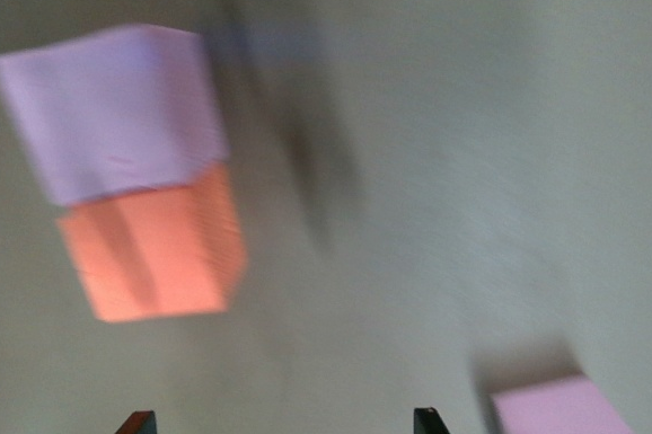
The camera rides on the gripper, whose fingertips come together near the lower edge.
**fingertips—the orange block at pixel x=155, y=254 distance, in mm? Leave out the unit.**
89

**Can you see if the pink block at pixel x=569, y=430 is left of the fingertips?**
nope

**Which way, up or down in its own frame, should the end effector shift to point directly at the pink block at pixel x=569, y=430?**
down

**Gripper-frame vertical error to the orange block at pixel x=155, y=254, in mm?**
up 57

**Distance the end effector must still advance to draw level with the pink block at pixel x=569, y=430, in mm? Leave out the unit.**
73

